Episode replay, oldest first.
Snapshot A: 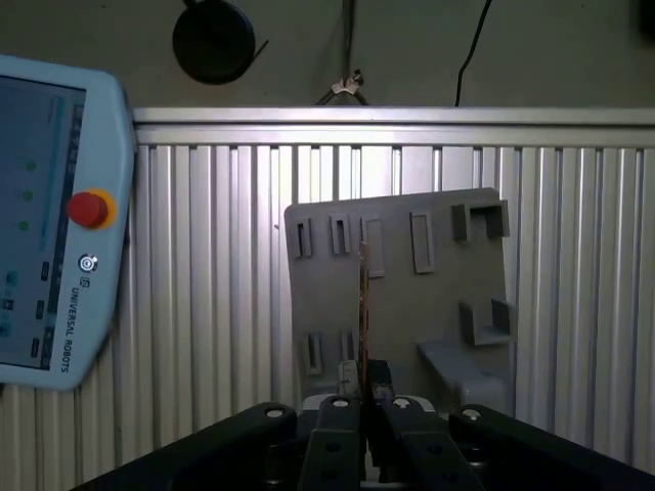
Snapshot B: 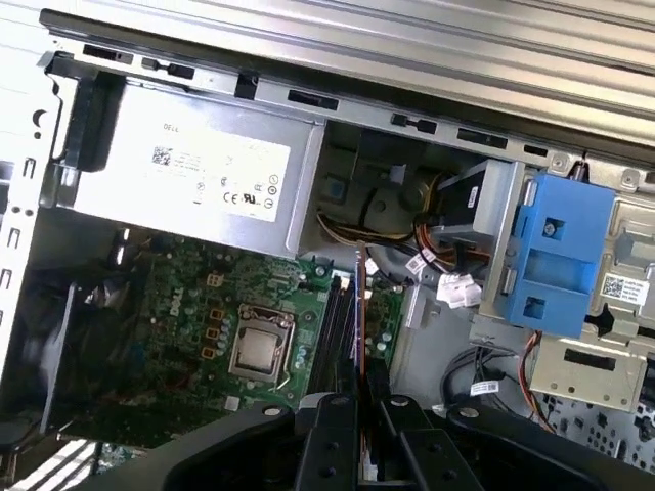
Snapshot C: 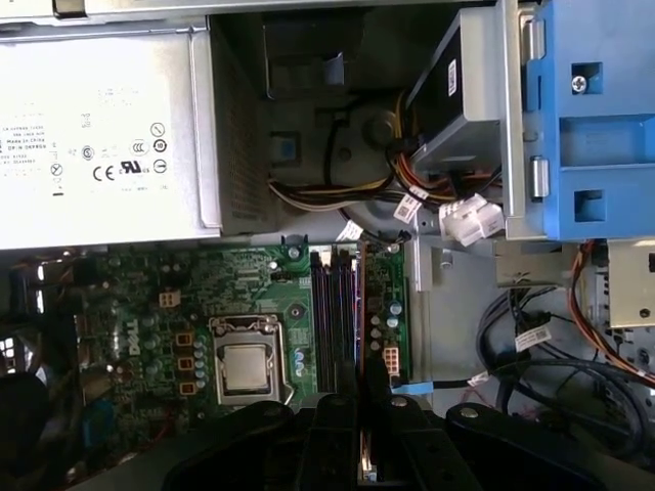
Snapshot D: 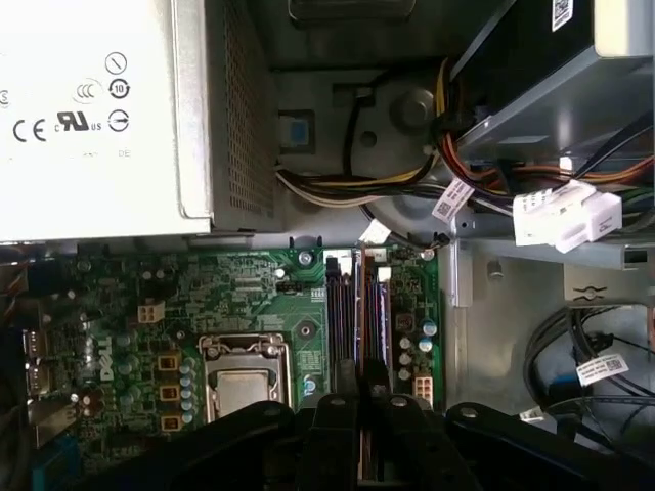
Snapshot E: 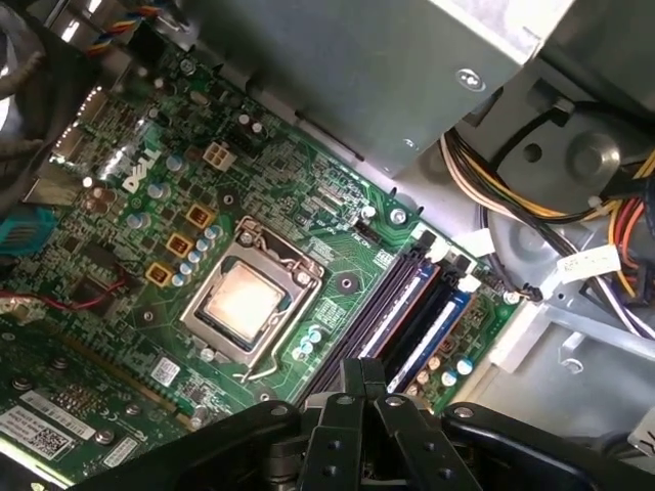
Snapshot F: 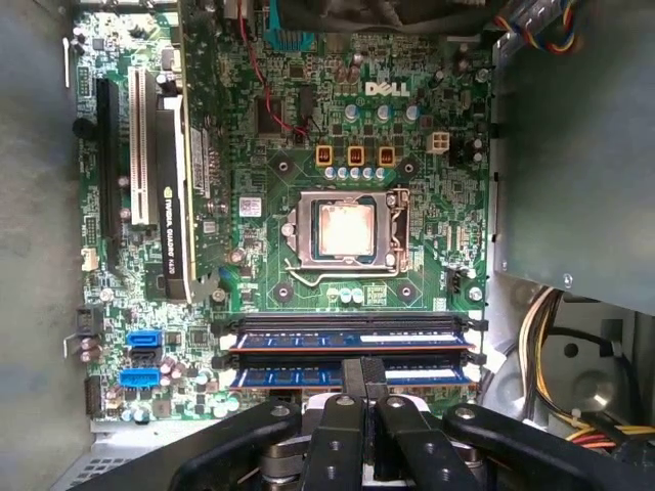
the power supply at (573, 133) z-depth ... 181 mm
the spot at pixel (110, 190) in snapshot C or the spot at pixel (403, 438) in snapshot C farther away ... the spot at pixel (110, 190) in snapshot C
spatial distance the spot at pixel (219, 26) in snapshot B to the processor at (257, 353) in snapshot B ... 303 mm
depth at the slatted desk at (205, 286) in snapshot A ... 397 mm
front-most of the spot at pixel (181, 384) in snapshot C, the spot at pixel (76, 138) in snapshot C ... the spot at pixel (76, 138) in snapshot C
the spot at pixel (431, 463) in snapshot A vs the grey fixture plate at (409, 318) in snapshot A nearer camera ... the spot at pixel (431, 463) in snapshot A
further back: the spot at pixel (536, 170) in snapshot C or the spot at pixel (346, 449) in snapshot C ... the spot at pixel (536, 170) in snapshot C
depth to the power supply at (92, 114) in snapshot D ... 95 mm
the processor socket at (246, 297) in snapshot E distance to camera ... 206 mm
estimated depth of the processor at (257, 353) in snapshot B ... 366 mm
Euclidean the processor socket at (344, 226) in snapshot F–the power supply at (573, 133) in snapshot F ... 123 mm
